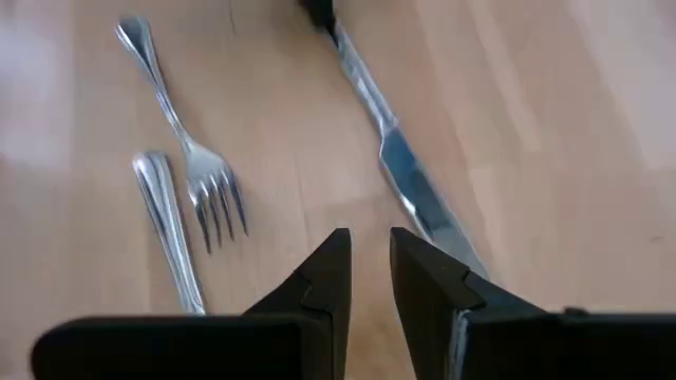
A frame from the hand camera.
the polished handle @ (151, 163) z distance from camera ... 21cm.
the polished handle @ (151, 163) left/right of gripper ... Left.
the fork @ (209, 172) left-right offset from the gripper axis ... 9cm left.
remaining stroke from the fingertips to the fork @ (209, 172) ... 10cm.
